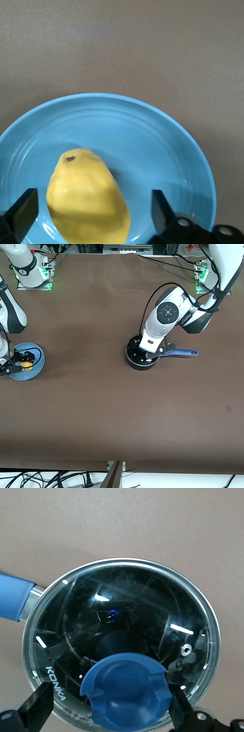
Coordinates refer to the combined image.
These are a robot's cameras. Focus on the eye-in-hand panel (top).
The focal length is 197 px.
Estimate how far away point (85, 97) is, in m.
0.156
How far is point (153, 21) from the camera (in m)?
0.160
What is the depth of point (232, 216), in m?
0.179
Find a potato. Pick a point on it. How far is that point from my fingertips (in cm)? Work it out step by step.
Where the fingertips would meet: at (96, 194), depth: about 16.4 cm
Potato: at (87, 198), depth: about 12.8 cm
Ahead = object depth - fingertip depth = 12.8 - 16.4 = -3.6 cm
Right of the fingertips: about -0.4 cm
Down from the fingertips: about -1.1 cm
Total distance = sqrt(ahead^2 + right^2 + down^2) = sqrt((-3.6)^2 + (-0.4)^2 + (-1.1)^2) = 3.8 cm
